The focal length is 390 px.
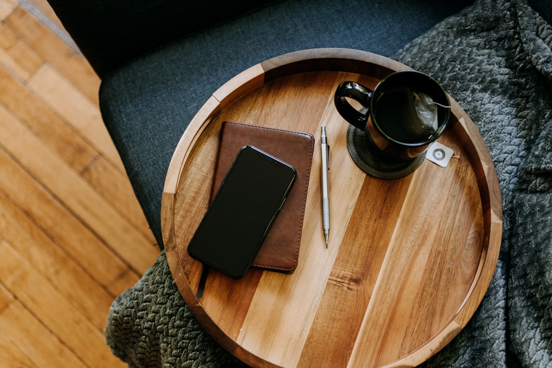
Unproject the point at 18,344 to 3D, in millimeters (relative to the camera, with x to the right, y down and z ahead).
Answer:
(-738, 459, 1132)

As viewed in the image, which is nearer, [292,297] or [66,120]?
[292,297]

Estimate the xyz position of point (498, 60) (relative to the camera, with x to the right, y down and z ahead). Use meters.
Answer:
(0.49, -0.27, 0.88)

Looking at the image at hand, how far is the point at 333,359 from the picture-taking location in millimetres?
638

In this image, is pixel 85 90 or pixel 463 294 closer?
pixel 463 294

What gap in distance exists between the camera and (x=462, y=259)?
26.6 inches

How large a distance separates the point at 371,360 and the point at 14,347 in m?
1.04

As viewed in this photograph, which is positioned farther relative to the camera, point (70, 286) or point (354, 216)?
point (70, 286)

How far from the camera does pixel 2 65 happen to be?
1290 mm

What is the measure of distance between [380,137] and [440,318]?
12.7 inches

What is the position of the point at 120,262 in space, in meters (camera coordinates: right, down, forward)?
(-0.47, 0.24, 1.19)

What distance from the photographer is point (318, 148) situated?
0.70 m

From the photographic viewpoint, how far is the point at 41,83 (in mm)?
1288

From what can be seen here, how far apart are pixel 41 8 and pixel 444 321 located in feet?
4.95

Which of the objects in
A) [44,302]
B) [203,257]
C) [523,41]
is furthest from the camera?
[44,302]

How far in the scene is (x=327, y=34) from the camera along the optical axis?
95 cm

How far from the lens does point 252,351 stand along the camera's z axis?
25.2 inches

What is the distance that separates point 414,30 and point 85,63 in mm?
1038

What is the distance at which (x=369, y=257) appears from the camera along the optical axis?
0.67m

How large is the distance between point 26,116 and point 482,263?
1343mm

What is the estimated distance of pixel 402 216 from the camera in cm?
69

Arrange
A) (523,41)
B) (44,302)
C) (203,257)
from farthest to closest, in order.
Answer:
1. (44,302)
2. (523,41)
3. (203,257)

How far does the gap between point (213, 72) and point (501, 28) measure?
0.66m
